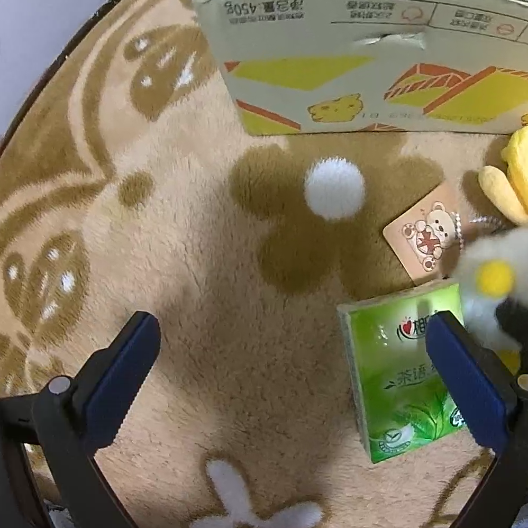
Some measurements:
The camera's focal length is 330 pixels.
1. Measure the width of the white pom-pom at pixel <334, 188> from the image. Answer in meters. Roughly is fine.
0.03 m
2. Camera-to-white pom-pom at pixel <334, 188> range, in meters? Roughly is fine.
0.18 m
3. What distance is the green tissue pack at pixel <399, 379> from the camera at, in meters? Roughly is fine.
0.12 m
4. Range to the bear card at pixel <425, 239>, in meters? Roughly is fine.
0.16 m
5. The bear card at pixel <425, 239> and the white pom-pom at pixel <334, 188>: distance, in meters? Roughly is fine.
0.06 m
